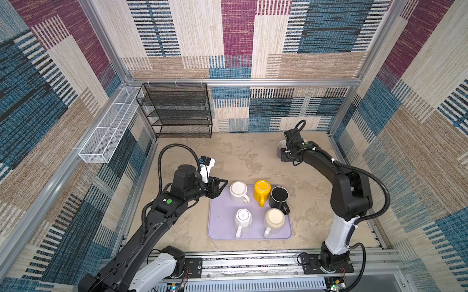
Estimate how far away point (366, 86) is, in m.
0.93
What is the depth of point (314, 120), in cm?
121.1
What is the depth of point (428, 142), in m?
0.64
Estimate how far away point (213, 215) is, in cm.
88.5
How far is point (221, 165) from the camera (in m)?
1.07
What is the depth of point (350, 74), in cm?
96.3
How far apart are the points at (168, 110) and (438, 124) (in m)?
1.21
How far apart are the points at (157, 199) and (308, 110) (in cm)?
99.4
